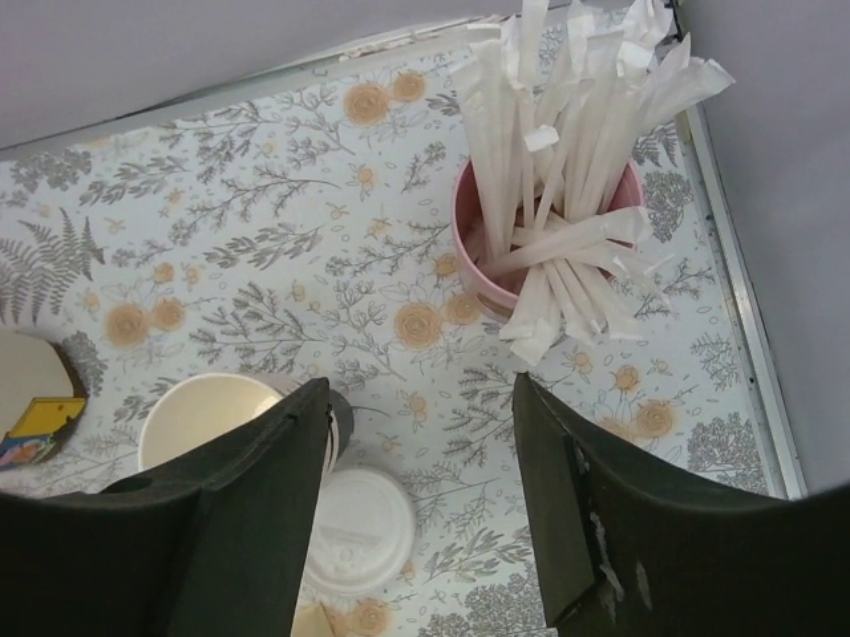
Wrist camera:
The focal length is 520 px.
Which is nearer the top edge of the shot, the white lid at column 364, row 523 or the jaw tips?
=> the jaw tips
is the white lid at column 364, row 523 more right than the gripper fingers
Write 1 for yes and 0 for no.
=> 0
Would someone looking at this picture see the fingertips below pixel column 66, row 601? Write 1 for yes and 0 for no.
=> 0
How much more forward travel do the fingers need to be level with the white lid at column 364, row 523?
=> 5.9 centimeters
